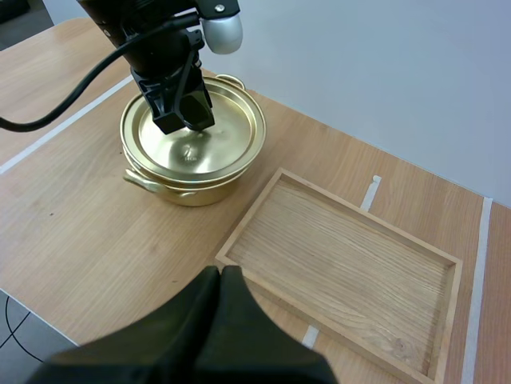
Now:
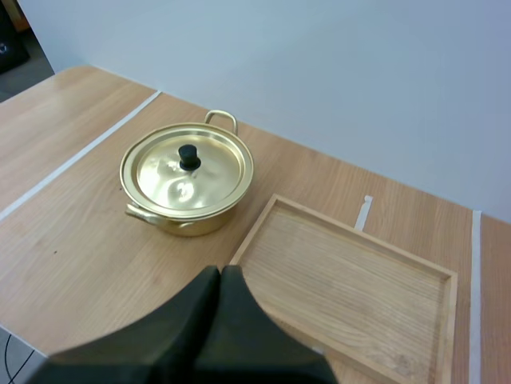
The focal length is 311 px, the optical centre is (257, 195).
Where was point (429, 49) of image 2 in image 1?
[462, 18]
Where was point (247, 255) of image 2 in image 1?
[248, 229]
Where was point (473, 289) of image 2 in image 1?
[477, 277]
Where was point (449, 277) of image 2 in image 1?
[453, 264]
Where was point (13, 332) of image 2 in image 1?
[9, 292]
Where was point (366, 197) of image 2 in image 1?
[375, 176]
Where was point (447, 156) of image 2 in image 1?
[465, 139]
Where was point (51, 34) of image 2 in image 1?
out of view
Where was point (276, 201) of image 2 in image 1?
[281, 175]
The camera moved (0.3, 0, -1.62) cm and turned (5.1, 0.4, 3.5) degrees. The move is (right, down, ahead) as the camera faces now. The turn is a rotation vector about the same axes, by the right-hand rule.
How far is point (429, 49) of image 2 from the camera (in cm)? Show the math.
In image 1: (462, 18)
Lens distortion: small
Without the rotation = (462, 18) rotated by (-5.1, -0.4, -3.5) degrees = (440, 42)
Shift in x = 440 − 429 = 11 px
Pixels from centre = 440 − 257 = 183 px
Depth = (focal length × move right − pixels from centre × move ahead) / shift = (311 × 0.3 − 183 × (-1.62)) / 11 = (93.3 − (-296.46)) / 11 = 389.76 / 11 = 35.4 cm
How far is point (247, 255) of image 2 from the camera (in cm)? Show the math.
In image 1: (248, 229)
Lens distortion: small
Without the rotation = (248, 229) rotated by (-5.1, -0.4, -3.5) degrees = (249, 258)
Shift in y = 258 − 255 = 3 px, too small to triangulate
Estimated depth ≈ 39.8 cm
